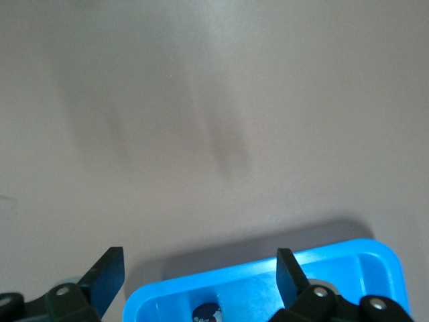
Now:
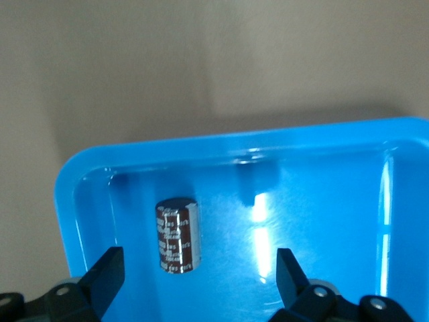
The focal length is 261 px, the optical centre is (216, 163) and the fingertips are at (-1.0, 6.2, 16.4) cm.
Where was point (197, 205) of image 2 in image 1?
[221, 310]
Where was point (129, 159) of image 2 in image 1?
[171, 291]
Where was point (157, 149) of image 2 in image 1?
[189, 282]
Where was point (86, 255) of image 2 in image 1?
out of view
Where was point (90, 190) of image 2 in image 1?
[146, 313]
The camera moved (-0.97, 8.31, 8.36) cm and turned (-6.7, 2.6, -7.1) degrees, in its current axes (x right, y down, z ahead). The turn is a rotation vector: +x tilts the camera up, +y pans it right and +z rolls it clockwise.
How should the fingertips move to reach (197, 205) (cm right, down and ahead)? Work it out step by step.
Match in image 1: (221, 310)
Lens distortion: small
Without the rotation = (221, 310) rotated by (6.7, -2.6, 7.1) degrees = (194, 271)
Disparity in y = 271 - 205 = 66 px
Pixels from centre = 271 - 163 = 108 px
Depth = (focal length * move down - pixels from centre * move ahead) / disparity = (261 * 8.31 - 108 * 8.36) / 66 = (2168.91 - 902.88) / 66 = 1266.03 / 66 = 19.2 cm
Right of the camera = (x - centre x) * depth / focal length = (197 - 216) * 19.2 / 261 = -1.4 cm
Down from the camera = (y - centre y) * depth / focal length = (205 - 163) * 19.2 / 261 = 3.1 cm
Offset = (right, down, depth) - fingertips = (-1.4, 3.1, 19.2) - (-1.0, 6.2, 16.4) = (-0.4, -3.1, 2.8) cm
If I closed now, would that point be between the fingertips? no
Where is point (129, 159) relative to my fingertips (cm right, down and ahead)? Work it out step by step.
Match in image 1: (171, 291)
Lens distortion: small
Without the rotation = (171, 291) rotated by (6.7, -2.6, 7.1) degrees = (148, 249)
Disparity in y = 249 - 159 = 90 px
Pixels from centre = 249 - 163 = 86 px
Depth = (focal length * move down - pixels from centre * move ahead) / disparity = (261 * 8.31 - 86 * 8.36) / 90 = (2168.91 - 718.96) / 90 = 1449.95 / 90 = 16.1 cm
Right of the camera = (x - centre x) * depth / focal length = (129 - 216) * 16.1 / 261 = -5.4 cm
Down from the camera = (y - centre y) * depth / focal length = (159 - 163) * 16.1 / 261 = -0.2 cm
Offset = (right, down, depth) - fingertips = (-5.4, -0.2, 16.1) - (-1.0, 6.2, 16.4) = (-4.4, -6.4, -0.3) cm
If I closed now, would that point be between the fingertips? no
